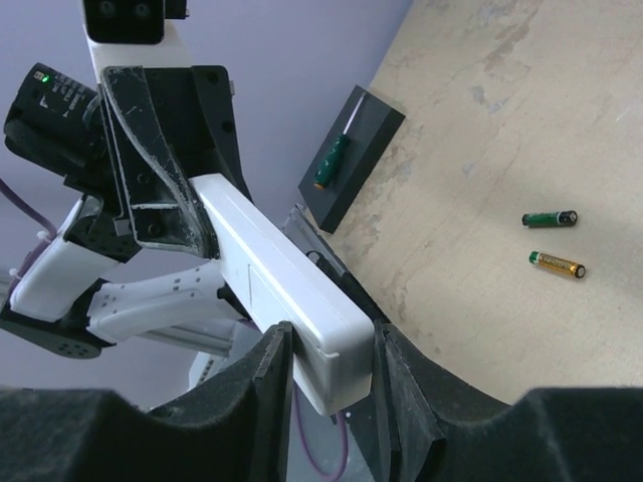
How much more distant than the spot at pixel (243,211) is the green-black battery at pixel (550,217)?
131 millimeters
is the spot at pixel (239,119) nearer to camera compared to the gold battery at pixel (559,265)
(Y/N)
N
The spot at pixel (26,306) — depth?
489 millimeters
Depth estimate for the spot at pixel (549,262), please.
319 millimeters
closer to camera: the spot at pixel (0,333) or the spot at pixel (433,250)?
the spot at pixel (433,250)
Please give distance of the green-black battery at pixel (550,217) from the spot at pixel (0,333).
882 millimeters
